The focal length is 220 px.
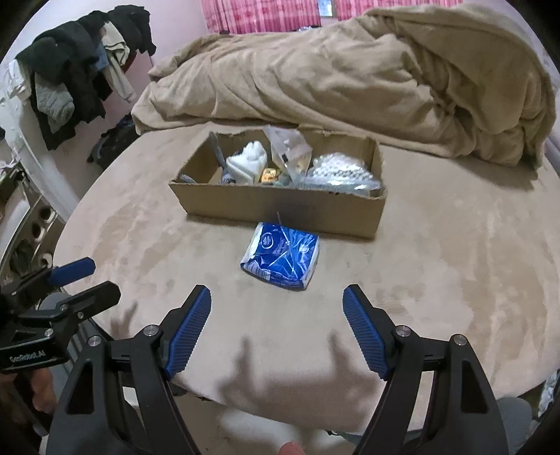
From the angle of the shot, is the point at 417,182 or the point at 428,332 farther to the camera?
the point at 417,182

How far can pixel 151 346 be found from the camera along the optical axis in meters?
0.062

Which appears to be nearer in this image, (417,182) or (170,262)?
(170,262)

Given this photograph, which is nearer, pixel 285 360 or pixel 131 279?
pixel 285 360

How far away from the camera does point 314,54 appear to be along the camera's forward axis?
322 mm

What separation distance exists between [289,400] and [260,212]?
7.92 inches

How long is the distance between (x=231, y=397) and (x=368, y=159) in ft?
1.091

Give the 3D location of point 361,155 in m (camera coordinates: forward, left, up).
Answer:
(0.270, -0.116, 0.102)

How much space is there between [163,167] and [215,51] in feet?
1.204

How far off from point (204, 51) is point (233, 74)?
1.055 feet

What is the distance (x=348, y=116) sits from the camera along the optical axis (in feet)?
1.135

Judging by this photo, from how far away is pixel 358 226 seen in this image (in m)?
0.219

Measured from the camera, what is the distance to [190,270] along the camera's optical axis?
0.792 feet

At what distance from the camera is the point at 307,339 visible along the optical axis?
184mm

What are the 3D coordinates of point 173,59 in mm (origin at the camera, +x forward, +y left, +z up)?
(461, 325, 533)

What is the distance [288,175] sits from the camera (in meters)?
0.236

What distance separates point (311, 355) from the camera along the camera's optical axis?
0.575 ft

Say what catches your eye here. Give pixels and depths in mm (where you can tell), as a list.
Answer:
- blue tissue pack [281,257]: 211 mm
- bubbled white packet [337,168]: 229 mm
- clear plastic bag [288,145]
- open cardboard box [280,209]: 229 mm
- rumpled tan blanket [350,77]: 297 mm
